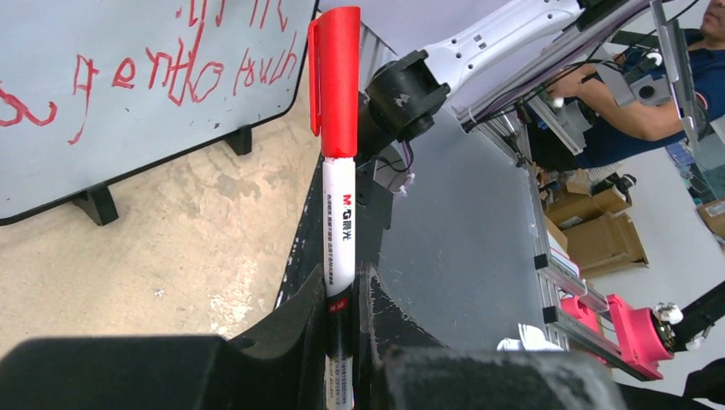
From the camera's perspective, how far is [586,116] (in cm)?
129.9

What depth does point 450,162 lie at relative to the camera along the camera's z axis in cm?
69.7

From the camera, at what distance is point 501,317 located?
0.590 m

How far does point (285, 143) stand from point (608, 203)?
2.532m

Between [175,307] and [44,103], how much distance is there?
167 millimetres

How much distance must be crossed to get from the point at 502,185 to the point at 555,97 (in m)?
0.650

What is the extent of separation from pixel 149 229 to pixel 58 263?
0.064 metres

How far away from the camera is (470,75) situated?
42.2cm

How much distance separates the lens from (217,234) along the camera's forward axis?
0.343m

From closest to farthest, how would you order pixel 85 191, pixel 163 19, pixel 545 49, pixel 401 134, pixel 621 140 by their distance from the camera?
1. pixel 163 19
2. pixel 85 191
3. pixel 401 134
4. pixel 545 49
5. pixel 621 140

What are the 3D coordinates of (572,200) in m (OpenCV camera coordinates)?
(1.369, -0.053, 2.446)

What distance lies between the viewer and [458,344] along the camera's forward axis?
494 millimetres

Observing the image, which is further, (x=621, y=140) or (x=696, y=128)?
(x=621, y=140)

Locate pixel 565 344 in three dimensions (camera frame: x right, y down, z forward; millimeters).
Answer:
(376, 260, 693)

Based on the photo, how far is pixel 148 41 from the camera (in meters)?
0.240

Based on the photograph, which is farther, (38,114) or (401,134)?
(401,134)

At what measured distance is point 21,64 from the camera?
0.191 meters
